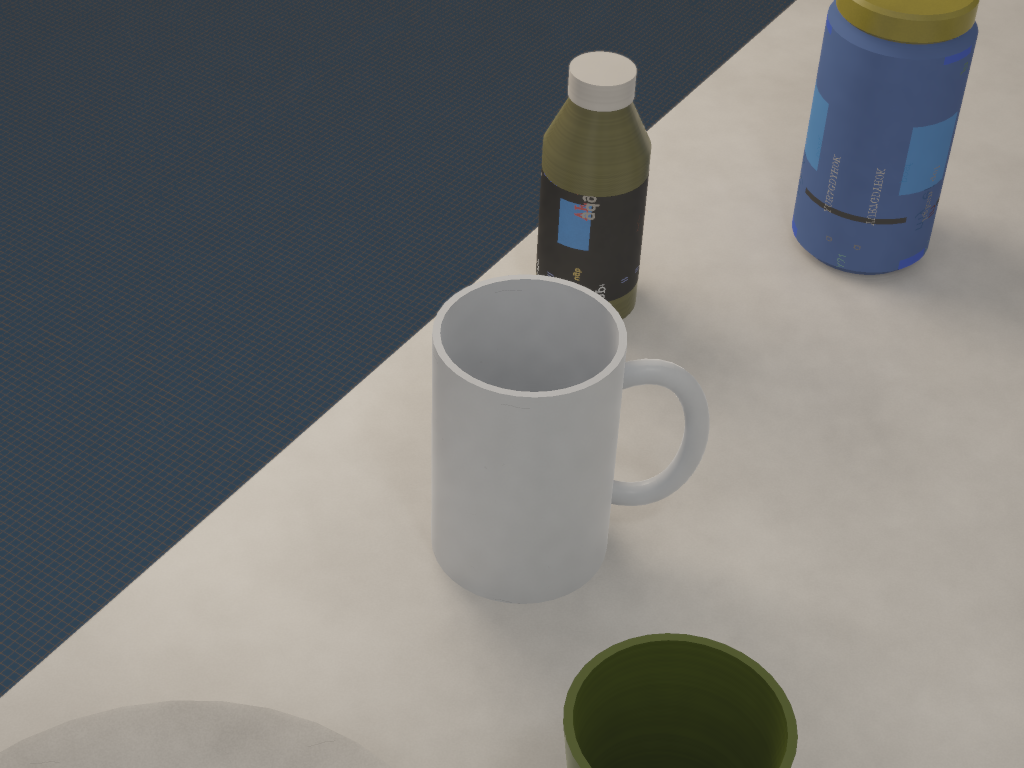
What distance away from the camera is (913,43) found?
0.786m

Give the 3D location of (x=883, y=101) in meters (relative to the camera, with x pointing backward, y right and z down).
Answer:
(-0.804, 0.172, -0.131)

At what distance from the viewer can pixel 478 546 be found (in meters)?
0.682

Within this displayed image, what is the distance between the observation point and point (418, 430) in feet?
2.542

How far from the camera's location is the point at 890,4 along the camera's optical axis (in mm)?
785

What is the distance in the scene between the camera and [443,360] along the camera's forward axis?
640mm

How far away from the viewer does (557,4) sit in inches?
115.43

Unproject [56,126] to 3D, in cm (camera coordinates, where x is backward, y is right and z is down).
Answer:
(-259.2, -68.2, -38.5)

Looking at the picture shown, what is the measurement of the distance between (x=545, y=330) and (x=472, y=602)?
0.113 m

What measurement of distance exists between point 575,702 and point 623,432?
0.841 feet

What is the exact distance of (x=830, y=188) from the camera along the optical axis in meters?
0.846

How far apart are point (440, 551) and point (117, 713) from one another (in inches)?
5.80

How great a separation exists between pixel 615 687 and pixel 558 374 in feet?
0.593

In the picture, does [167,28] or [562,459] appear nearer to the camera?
[562,459]

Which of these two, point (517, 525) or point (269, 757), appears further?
point (517, 525)

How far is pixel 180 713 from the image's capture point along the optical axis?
63.0cm

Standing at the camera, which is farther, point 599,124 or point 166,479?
point 166,479
